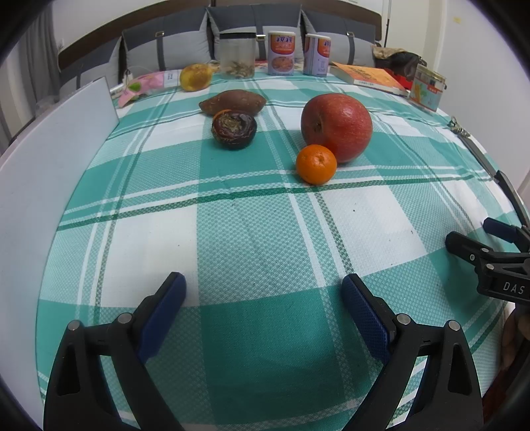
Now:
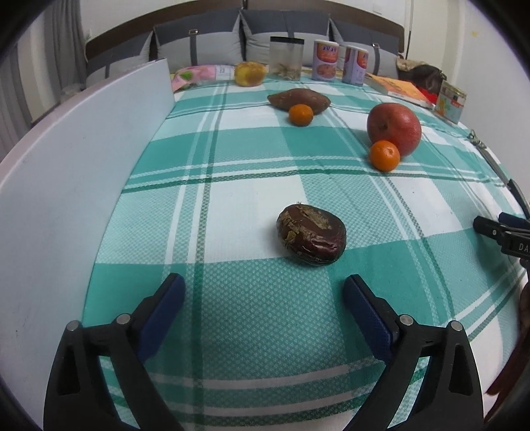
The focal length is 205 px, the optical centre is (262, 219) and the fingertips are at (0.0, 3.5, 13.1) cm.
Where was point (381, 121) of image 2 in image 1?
[315, 119]
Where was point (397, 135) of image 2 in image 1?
[333, 135]
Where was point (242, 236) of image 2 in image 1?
[130, 282]
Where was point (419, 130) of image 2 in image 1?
[368, 125]
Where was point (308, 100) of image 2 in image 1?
[237, 103]
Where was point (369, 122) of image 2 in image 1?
[303, 121]
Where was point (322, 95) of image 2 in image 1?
[257, 95]
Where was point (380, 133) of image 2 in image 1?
[315, 134]
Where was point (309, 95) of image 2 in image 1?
[239, 97]
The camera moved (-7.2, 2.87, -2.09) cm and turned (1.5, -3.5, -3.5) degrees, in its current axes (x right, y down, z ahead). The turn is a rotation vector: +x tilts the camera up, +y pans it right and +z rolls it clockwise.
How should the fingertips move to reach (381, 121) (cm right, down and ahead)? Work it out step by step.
Match in image 1: (315, 119)
Lens distortion: too large to triangulate
Depth ≈ 18.1 cm
Right of the camera ≈ 13.2 cm
Down from the camera ≈ -10.8 cm
From the fingertips = (right, down, depth) - fingertips = (13.2, -10.8, 18.1) - (0.0, 3.5, 13.1) = (13.2, -14.3, 5.0) cm
Between the fingers? no
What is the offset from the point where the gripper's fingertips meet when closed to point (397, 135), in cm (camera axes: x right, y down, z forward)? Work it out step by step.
Match in image 1: (333, 135)
Lens distortion: too large to triangulate
Depth ≈ 17.0 cm
Right of the camera ≈ 14.4 cm
Down from the camera ≈ -8.9 cm
From the fingertips = (right, down, depth) - fingertips = (14.4, -8.9, 17.0) - (0.0, 3.5, 13.1) = (14.4, -12.4, 3.9) cm
Between the fingers? no
